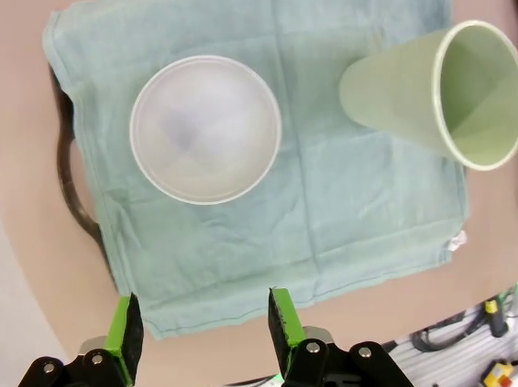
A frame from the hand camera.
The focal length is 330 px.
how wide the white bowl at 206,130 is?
11.9 cm.
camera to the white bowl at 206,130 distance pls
28.9 cm.
